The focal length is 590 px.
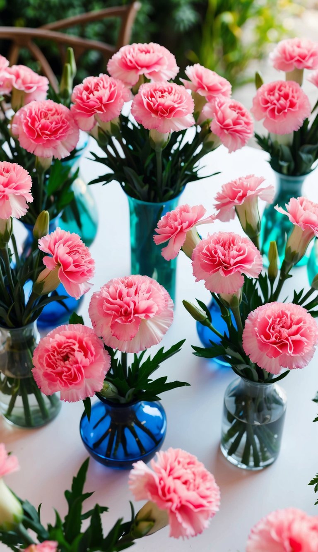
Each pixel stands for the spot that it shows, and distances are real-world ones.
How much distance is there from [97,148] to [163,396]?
2.12 feet

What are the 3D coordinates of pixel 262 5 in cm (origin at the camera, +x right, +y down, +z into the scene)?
(53, -137, 300)

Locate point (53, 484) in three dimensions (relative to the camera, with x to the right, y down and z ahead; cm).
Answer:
(-13, 26, 73)

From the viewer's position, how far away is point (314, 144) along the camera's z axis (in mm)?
905

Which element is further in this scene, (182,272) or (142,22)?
(142,22)

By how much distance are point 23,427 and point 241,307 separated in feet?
1.13

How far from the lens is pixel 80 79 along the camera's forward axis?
2.90 metres

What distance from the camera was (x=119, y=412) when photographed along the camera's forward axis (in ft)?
2.34

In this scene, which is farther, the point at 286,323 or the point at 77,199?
the point at 77,199

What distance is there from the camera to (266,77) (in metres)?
2.98

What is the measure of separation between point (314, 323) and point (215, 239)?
0.13 metres

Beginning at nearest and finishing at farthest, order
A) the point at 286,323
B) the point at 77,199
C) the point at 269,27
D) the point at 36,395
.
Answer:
the point at 286,323 < the point at 36,395 < the point at 77,199 < the point at 269,27

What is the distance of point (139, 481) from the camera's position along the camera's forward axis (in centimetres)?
46

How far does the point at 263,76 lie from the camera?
2969mm

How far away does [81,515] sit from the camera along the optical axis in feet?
1.70

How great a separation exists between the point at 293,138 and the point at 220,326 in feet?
1.02

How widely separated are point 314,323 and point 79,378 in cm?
23

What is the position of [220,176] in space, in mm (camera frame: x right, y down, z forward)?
(126, -204, 1214)

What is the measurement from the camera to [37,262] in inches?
27.4

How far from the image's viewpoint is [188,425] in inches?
31.5

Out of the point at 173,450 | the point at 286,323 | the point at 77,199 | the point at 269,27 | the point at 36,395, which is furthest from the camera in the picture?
the point at 269,27

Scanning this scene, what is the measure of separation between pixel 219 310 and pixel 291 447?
22 cm

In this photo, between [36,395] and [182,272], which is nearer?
[36,395]
